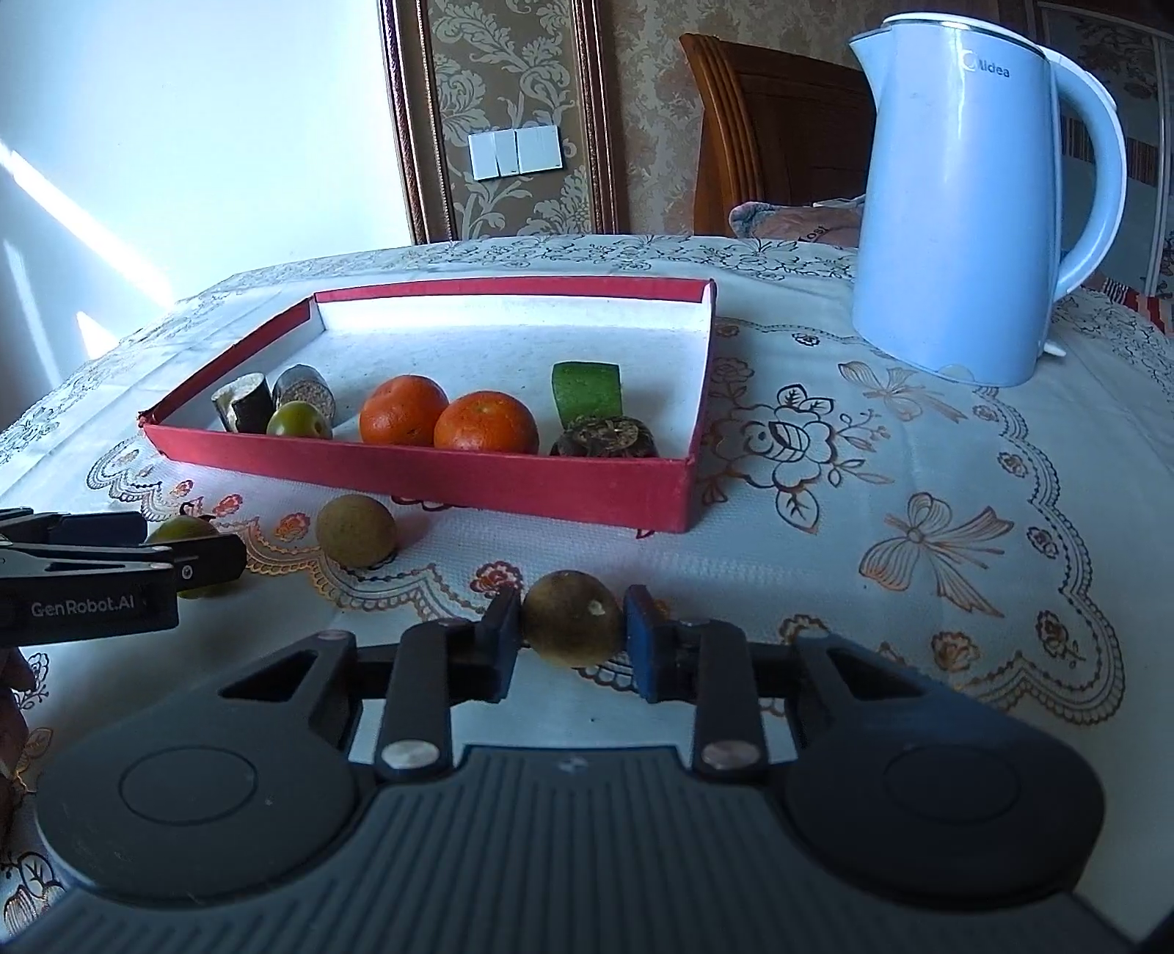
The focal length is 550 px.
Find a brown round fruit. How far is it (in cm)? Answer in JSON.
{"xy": [572, 621], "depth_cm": 13.1}
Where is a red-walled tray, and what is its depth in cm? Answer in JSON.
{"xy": [467, 332], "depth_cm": 36.9}
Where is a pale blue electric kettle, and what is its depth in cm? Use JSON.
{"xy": [963, 273], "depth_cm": 25.1}
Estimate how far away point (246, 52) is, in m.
0.63
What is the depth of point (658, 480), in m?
0.18
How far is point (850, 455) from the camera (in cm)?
22.6
